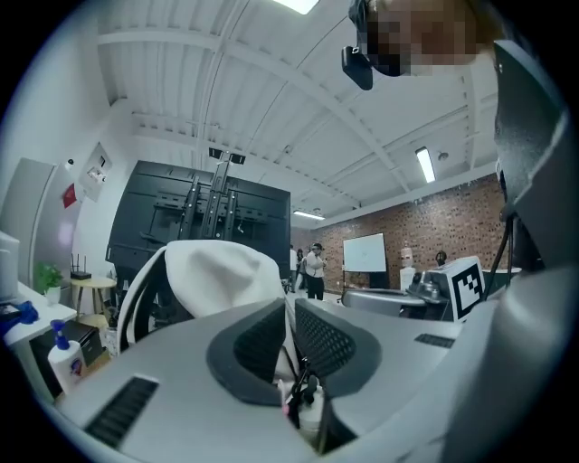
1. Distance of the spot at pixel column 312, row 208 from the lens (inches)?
Looking through the camera, the spot at pixel column 312, row 208 is about 189.7 in away.
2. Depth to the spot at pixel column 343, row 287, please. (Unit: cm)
In this image, the depth of the spot at pixel column 343, row 287 is roughly 423.6 cm.
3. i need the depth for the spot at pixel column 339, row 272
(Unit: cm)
The spot at pixel column 339, row 272 is at a depth of 456.4 cm.
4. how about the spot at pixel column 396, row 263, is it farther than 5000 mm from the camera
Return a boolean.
False
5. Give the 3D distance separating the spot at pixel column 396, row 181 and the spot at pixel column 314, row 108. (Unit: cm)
The spot at pixel column 314, row 108 lies at a distance from the spot at pixel column 396, row 181 of about 291.5 cm.
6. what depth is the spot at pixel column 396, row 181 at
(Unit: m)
The spot at pixel column 396, row 181 lies at roughly 2.973 m from the camera.
